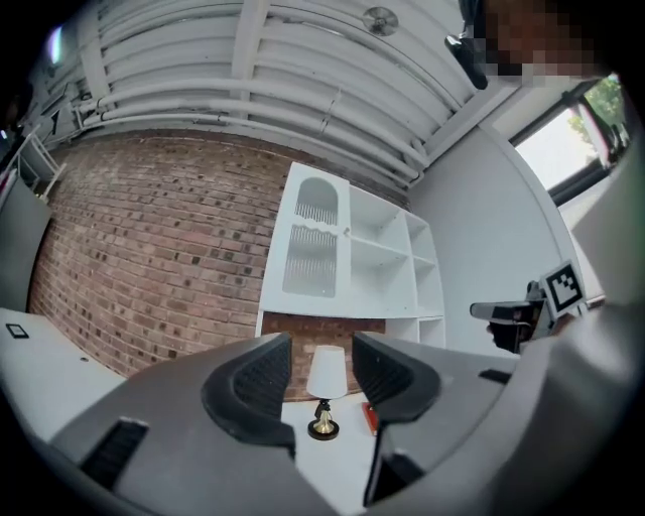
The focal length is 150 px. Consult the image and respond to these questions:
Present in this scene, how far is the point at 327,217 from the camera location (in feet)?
2.002

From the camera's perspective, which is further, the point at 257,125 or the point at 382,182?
the point at 382,182

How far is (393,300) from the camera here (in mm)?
797

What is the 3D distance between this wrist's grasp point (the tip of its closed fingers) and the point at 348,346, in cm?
83.2

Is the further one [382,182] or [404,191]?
[404,191]

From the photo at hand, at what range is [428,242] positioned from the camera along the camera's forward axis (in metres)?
0.936

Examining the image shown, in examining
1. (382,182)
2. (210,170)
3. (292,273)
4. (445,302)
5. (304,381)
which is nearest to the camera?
(292,273)

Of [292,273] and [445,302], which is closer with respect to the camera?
[292,273]

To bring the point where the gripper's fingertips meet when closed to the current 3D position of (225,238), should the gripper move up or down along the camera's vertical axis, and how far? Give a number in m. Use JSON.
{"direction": "up", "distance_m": 0.150}

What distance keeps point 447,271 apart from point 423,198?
82.0 cm

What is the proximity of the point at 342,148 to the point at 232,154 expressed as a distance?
888 mm

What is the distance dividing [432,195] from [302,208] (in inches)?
57.46

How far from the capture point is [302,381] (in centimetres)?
64.4

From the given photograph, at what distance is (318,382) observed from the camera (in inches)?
17.83

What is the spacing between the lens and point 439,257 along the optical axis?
3.745ft

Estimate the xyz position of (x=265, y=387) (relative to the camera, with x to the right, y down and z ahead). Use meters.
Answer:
(-0.029, 0.070, 0.064)

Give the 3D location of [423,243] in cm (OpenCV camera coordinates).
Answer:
(74.4, -9.3, 96.9)

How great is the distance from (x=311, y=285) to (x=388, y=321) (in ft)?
1.993

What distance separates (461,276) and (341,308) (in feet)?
3.695

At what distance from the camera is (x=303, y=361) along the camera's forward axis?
68.3cm

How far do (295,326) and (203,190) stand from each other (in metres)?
0.973

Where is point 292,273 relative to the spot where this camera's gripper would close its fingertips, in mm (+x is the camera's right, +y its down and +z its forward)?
(-96, 3, 377)

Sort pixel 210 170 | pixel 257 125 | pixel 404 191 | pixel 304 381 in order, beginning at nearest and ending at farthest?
pixel 304 381 < pixel 210 170 < pixel 257 125 < pixel 404 191

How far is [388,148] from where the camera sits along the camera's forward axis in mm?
1322

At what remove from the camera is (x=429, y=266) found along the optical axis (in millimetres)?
878

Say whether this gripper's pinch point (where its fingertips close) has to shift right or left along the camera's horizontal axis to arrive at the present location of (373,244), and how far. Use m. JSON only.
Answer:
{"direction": "right", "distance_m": 0.238}

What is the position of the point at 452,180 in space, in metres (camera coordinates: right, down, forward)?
(1.237, -0.709, 1.075)
